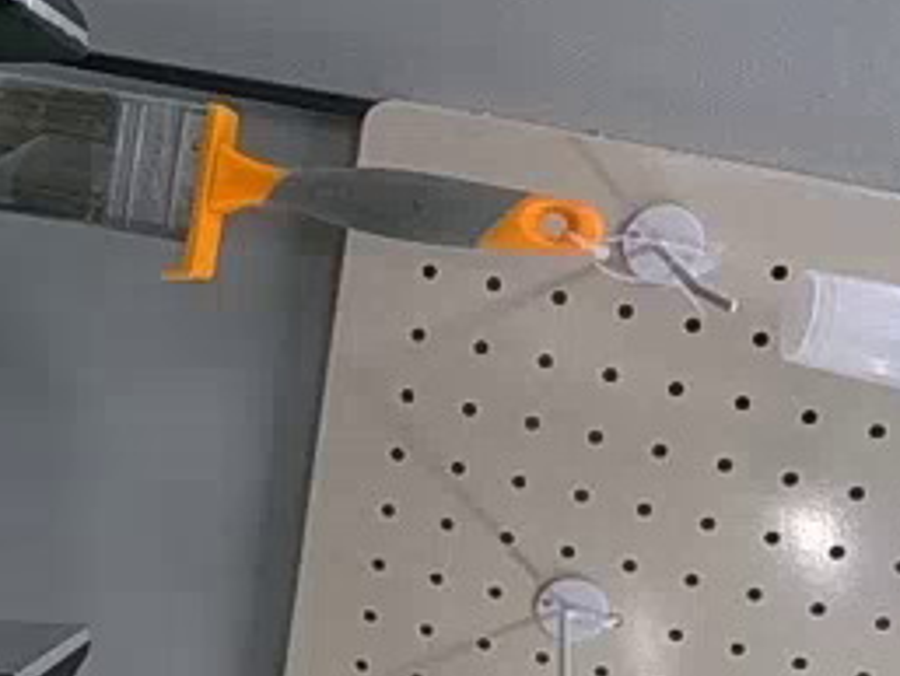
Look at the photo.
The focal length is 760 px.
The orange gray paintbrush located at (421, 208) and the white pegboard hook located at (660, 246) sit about 10.2 cm from each other.
